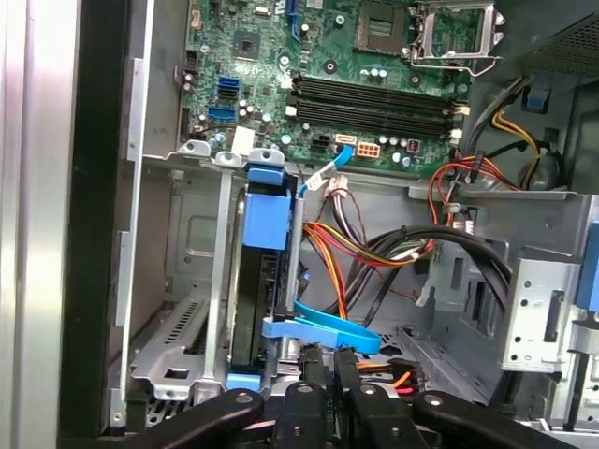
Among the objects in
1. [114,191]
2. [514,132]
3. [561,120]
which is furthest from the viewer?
[561,120]

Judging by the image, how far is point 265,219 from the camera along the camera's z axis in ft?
0.604

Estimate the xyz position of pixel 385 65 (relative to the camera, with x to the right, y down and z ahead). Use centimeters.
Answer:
(7.5, -14.3, 32.2)

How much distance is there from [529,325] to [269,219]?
0.150 m

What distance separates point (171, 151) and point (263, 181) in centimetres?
16.4

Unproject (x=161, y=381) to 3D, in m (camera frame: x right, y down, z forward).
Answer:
(-0.071, 0.079, 0.190)

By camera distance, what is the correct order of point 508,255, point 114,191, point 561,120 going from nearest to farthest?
point 114,191
point 508,255
point 561,120

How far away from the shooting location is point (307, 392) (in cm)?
11.3

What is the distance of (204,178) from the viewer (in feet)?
1.089

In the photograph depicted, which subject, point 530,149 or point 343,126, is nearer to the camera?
point 343,126

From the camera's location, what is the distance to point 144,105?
0.166 metres

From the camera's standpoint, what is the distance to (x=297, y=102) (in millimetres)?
310

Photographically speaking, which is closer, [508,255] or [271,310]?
[271,310]

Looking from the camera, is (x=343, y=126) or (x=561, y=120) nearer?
(x=343, y=126)

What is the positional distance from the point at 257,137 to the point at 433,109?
0.156 meters

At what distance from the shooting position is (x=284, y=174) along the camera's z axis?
7.24 inches

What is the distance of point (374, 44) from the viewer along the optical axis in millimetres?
319

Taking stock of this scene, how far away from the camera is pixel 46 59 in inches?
12.37

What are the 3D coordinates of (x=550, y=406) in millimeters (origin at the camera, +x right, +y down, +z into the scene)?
(141, 99, 205)

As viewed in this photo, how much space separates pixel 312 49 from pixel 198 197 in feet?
0.535

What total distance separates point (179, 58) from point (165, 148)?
76 mm

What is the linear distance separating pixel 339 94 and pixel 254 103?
7.3 cm

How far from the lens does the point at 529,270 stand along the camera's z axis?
19.2 cm
